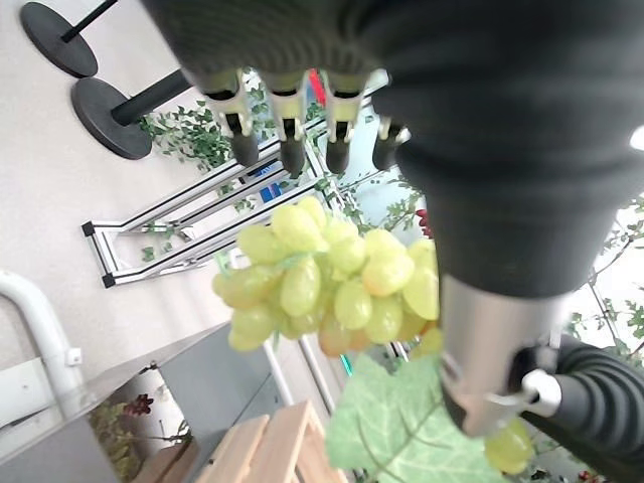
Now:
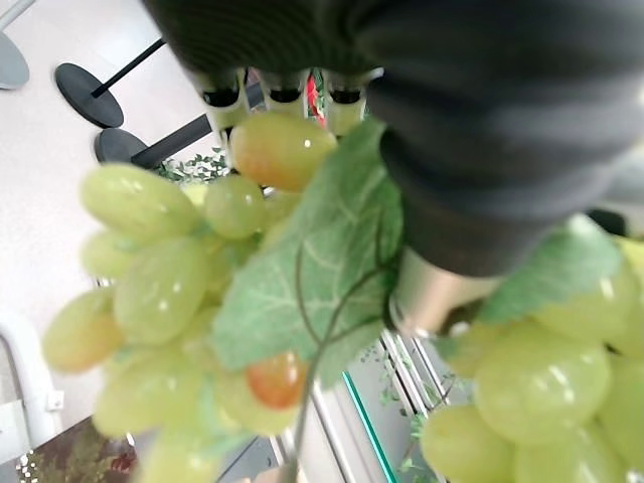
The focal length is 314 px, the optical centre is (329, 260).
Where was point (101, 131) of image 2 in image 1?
[76, 81]
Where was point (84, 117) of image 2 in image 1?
[56, 65]
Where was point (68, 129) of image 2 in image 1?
[42, 79]
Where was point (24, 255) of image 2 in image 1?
[19, 221]
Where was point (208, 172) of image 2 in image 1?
[191, 126]
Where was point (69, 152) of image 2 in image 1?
[47, 106]
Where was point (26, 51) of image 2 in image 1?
out of view
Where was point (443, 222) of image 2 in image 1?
on the gripper
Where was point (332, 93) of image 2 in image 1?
on the gripper
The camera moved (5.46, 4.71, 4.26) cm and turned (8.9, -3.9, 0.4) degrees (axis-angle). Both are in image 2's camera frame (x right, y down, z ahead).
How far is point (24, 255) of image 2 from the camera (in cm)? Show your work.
Match in image 1: (19, 221)
Lens distortion: small
Without the rotation = (19, 221) rotated by (-8.9, 3.9, -0.4) degrees = (60, 273)
Disparity in x = 60 - 24 = 36 px
Pixels from centre = 60 - 329 = -269 px
Depth = (focal length · move right - pixels from centre · move ahead) / disparity = (314 · 5.46 - (-269) · 4.26) / 36 = (1714.44 - (-1145.94)) / 36 = 2860.38 / 36 = 79.5 cm
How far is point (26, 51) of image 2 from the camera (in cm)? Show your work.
Match in image 1: out of view, so can't triangulate
Depth by eye ≈ 106.5 cm
